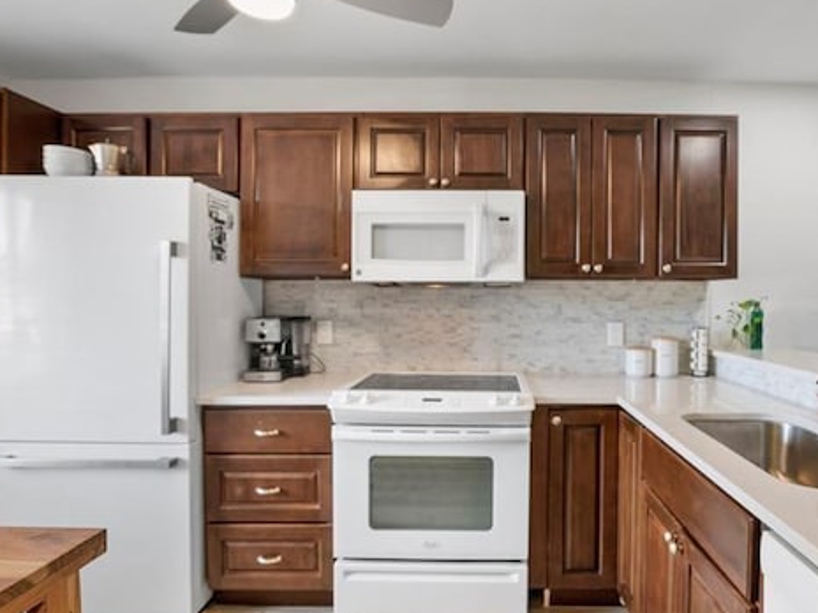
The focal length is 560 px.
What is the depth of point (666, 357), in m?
2.666
